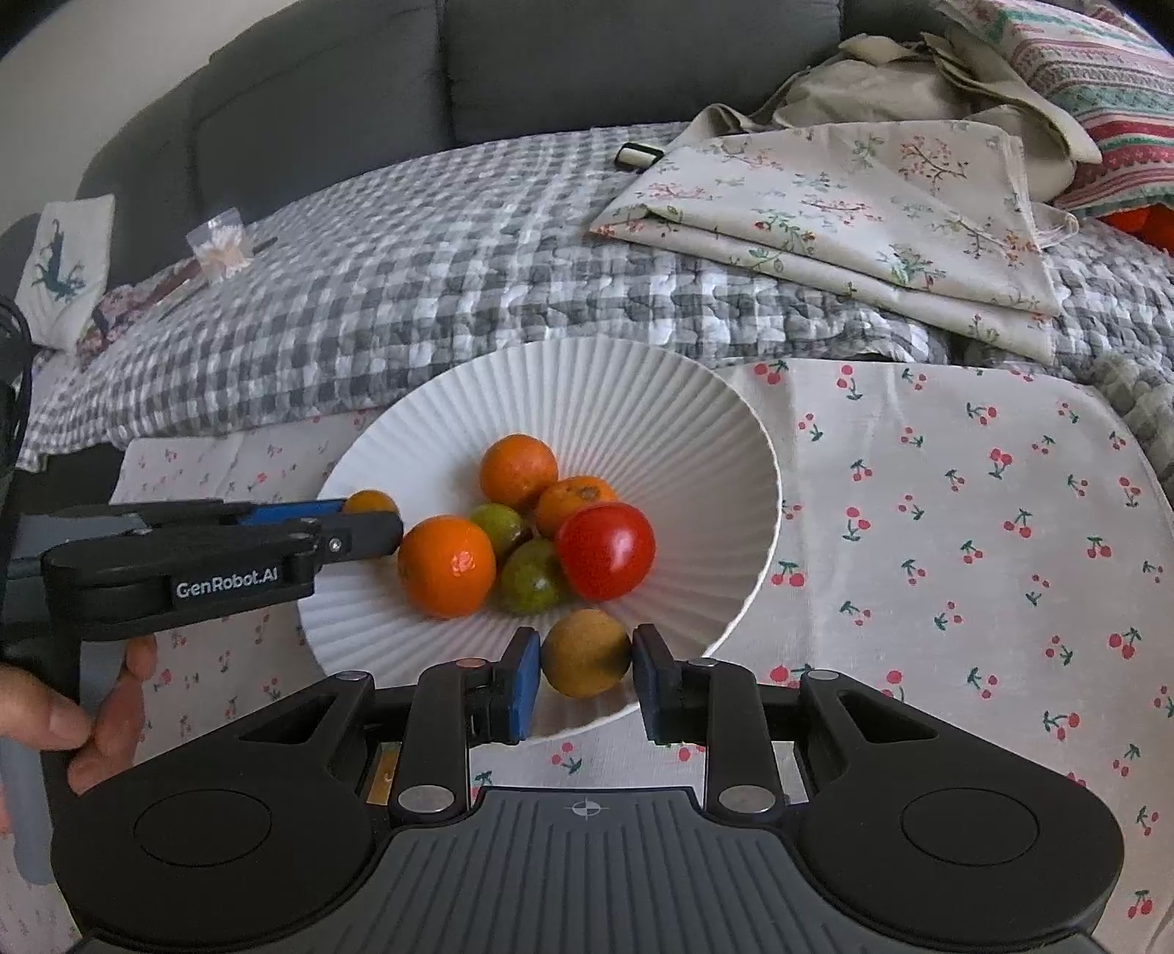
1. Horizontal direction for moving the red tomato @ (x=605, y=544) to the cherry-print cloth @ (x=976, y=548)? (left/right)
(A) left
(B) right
(B) right
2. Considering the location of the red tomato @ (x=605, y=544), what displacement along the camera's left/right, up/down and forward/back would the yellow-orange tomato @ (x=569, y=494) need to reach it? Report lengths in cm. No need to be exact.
1 cm to the right / 2 cm down / 3 cm back.
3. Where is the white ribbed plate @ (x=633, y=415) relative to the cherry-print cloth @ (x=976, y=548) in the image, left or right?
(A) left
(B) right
(A) left
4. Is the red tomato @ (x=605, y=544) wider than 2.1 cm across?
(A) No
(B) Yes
(B) Yes
